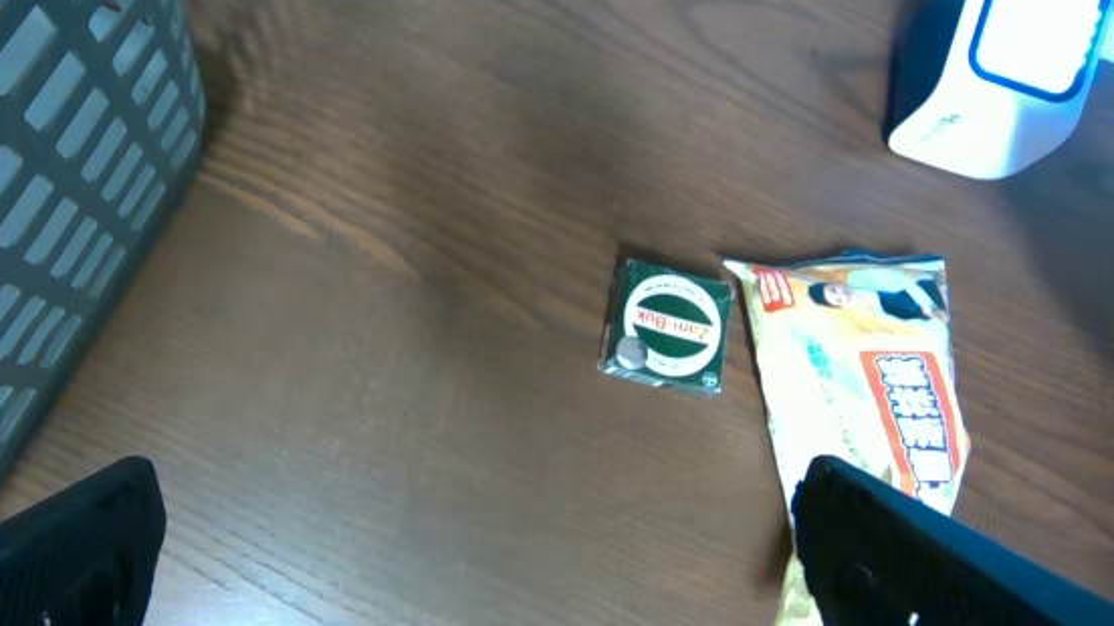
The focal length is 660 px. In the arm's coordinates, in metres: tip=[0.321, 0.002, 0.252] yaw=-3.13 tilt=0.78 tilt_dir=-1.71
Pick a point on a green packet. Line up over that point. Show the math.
Green packet: pixel (666, 309)
Going straight down, the gripper lands at: (398, 481)
Gap right in the image ≈ 0.141 m
Gap up in the image ≈ 0.090 m
Image right, in the arm's axes = (cos(yaw), sin(yaw)) = (cos(-3.13), sin(-3.13)) = (-1.000, -0.012)
Image up, in the arm's axes = (-sin(yaw), cos(yaw)) = (0.012, -1.000)
Move = gap right * image right + gap up * image up = 0.141 * (-1.000, -0.012) + 0.090 * (0.012, -1.000) = (-0.140, -0.092) m
Target = tip + move = (0.321, 0.002) + (-0.140, -0.092) = (0.181, -0.090) m
Length of the move = sqrt((-0.140)^2 + (-0.092)^2) = 0.168 m
Lined up already (within 0.02 m)? 0.168 >= 0.02, so no
